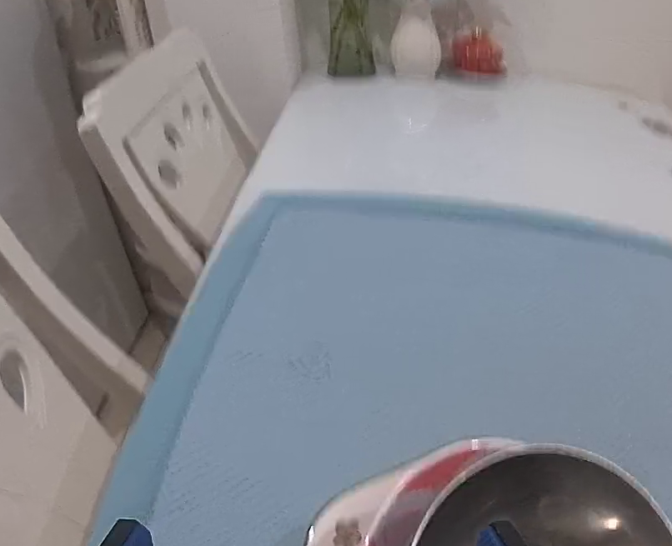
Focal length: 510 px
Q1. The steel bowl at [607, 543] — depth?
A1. ~15.7cm

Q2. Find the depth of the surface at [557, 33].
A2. ~91.5cm

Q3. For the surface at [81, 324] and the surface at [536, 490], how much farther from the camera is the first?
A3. ~27.0cm

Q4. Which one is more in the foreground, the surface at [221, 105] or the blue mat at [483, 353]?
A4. the blue mat at [483, 353]

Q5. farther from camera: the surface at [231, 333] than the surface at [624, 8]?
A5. no

